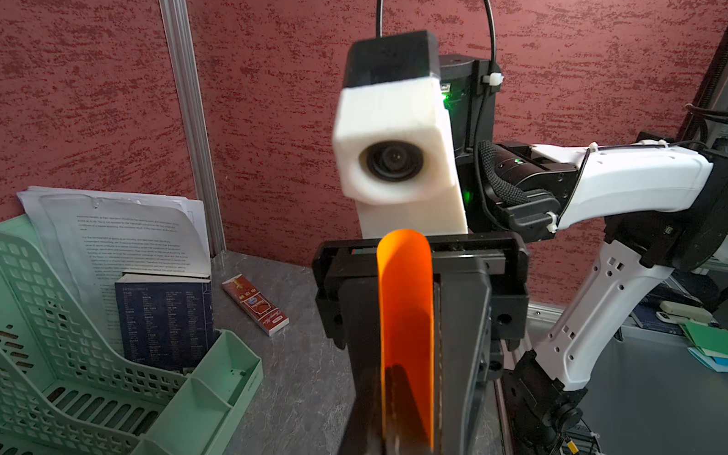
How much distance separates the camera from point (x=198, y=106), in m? 0.723 m.
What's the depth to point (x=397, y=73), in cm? 8.9 cm.
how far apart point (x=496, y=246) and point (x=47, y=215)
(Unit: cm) 61.1 cm.
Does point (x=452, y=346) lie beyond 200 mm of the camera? No.
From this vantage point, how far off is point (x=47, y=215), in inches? 18.6 in.
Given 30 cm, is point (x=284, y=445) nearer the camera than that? No.
